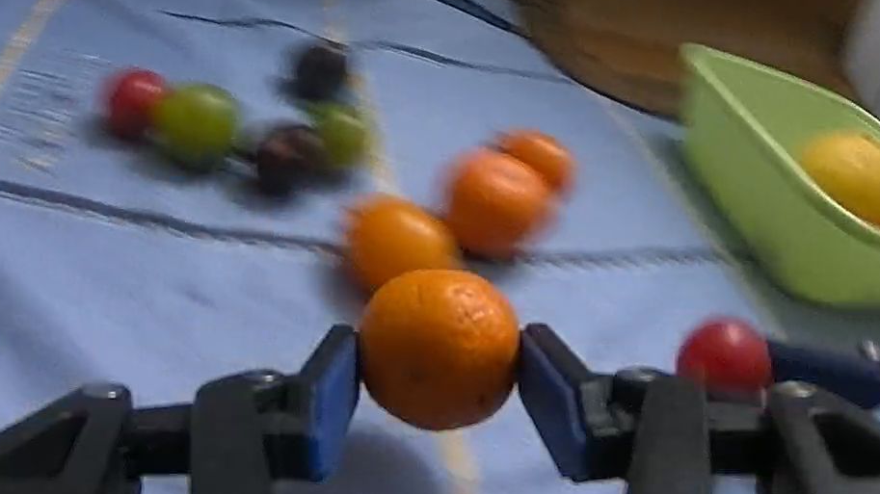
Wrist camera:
<question>The red tomato at column 723, row 354 stays put; if you carried the orange at column 440, row 332 there, would you move it right or left across the image?
[A] left
[B] right</question>
<answer>B</answer>
<question>On the screen, to get to the green basket at column 798, row 242, which vertical direction does the red tomato at column 723, row 354 need to take?
[A] down
[B] up</question>
<answer>B</answer>
<question>Relative to the orange at column 440, row 332, tell me if the green tomato at column 193, row 119 is right or left in the image.
[A] left
[B] right</question>
<answer>A</answer>
<question>To put the green basket at column 798, row 242 where the green tomato at column 193, row 119 is, should it go right or left in the photo?
[A] left
[B] right</question>
<answer>A</answer>
<question>Which way does the green basket at column 798, row 242 need to move relative to the camera to reach the red tomato at column 723, row 354, farther or closer?
[A] closer
[B] farther</question>
<answer>A</answer>
<question>Is the orange at column 440, row 332 supposed to come closer to the camera or go farther from the camera to get to the green basket at column 798, row 242?
[A] farther
[B] closer</question>
<answer>A</answer>
<question>To head to the green basket at column 798, row 242, should the green tomato at column 193, row 119 move down or up in the image?
[A] up
[B] down</question>
<answer>B</answer>
